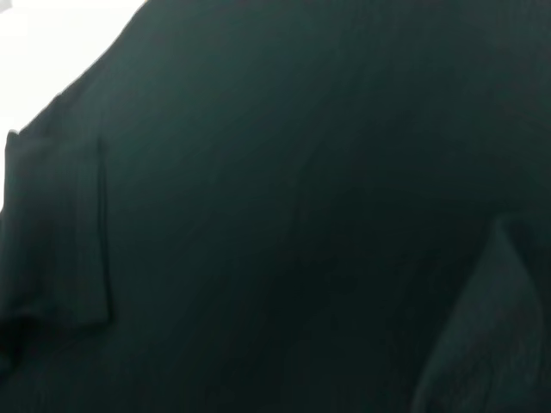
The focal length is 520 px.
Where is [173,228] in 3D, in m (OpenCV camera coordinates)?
(-0.075, 0.014, 0.365)

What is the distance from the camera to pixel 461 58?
0.366m

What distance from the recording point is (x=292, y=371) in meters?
0.286

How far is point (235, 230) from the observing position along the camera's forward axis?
0.348m

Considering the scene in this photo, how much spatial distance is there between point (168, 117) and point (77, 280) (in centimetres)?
15.1

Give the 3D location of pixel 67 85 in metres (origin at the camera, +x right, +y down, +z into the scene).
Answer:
(-0.207, -0.120, 0.512)

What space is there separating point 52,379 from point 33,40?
412 millimetres

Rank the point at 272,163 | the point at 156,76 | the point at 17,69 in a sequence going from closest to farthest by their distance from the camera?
the point at 272,163 < the point at 156,76 < the point at 17,69

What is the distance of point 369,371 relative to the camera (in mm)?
273

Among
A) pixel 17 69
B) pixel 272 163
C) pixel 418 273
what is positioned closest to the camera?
pixel 418 273

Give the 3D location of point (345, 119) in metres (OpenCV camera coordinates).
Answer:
(0.046, -0.063, 0.370)

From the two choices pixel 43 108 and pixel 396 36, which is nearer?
pixel 396 36

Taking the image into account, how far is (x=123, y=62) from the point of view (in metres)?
0.501

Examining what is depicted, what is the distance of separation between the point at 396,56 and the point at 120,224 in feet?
0.779

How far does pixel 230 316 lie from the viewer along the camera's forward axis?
1.034 ft

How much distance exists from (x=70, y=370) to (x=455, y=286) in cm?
23.8

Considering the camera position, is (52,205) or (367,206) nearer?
(367,206)

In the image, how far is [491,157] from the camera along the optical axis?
317mm

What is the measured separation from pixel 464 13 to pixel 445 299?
0.745ft

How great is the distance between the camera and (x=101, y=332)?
33.7cm

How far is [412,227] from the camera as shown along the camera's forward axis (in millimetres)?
308

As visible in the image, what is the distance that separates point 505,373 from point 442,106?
0.177m

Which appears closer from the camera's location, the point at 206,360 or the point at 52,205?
the point at 206,360
